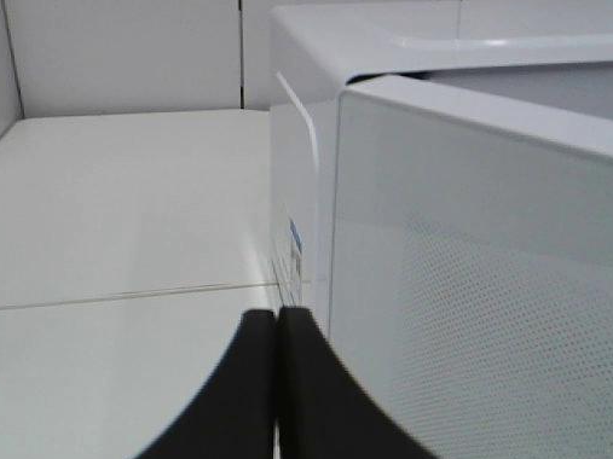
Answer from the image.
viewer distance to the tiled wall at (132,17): 0.96 m.
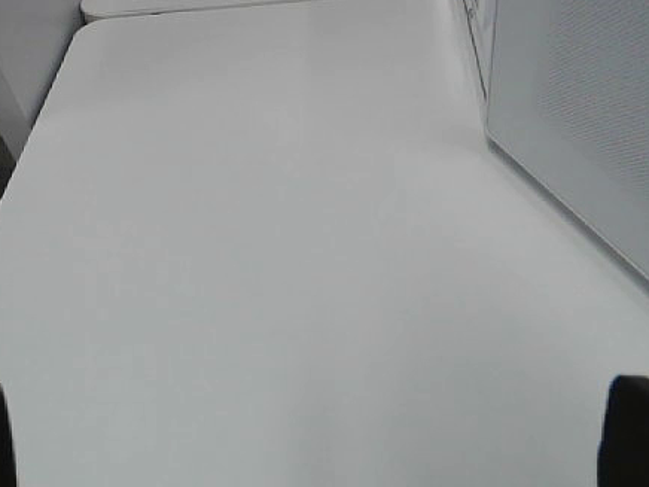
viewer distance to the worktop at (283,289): 0.46 m.
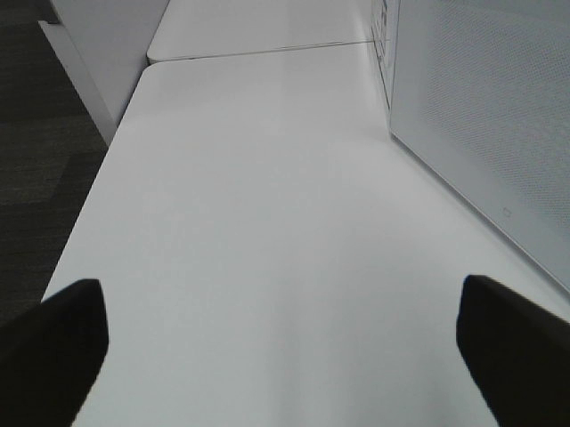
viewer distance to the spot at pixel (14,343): 0.08 m.
